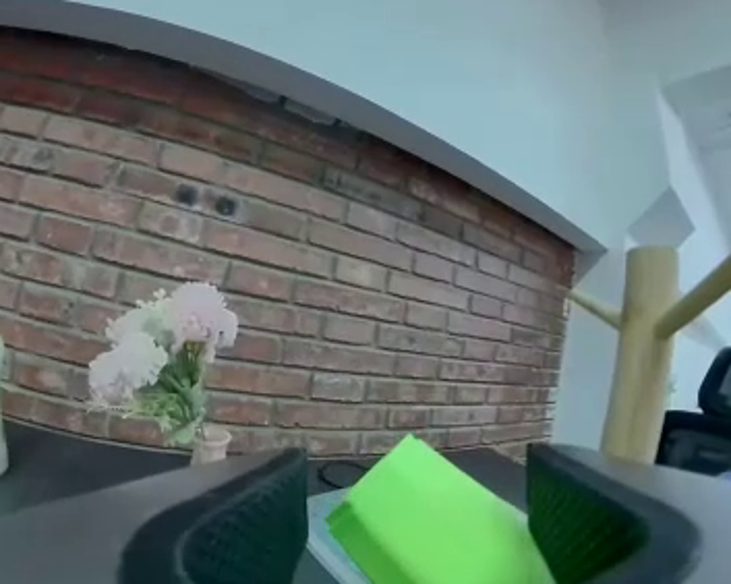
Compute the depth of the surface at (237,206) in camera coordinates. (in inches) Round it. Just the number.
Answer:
22
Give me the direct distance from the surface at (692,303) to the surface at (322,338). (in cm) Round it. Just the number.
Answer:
59
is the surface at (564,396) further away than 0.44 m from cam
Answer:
yep
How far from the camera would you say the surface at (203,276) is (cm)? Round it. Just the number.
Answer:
53
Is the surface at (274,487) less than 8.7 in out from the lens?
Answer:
yep
